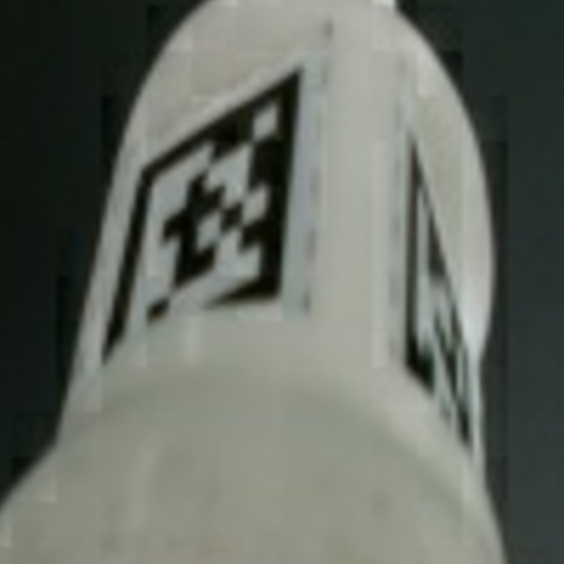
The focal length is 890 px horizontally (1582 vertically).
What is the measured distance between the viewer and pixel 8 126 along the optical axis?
17.0cm

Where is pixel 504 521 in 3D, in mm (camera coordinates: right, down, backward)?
(45, 28, -189)

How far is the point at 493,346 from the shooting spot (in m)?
0.20

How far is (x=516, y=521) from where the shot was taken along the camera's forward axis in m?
0.19

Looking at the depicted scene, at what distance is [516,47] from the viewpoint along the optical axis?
0.21 m

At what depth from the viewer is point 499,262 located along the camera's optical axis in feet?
0.65

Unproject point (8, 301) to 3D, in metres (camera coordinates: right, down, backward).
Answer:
(-0.052, 0.002, -0.164)

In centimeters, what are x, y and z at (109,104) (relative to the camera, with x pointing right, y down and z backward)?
(-3.4, -2.0, -17.8)

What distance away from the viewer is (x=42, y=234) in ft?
0.55

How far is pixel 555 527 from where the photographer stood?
19.3 centimetres

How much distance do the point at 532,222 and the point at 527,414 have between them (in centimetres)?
2.4

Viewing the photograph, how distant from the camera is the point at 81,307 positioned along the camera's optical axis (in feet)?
0.55

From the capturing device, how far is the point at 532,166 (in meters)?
0.21
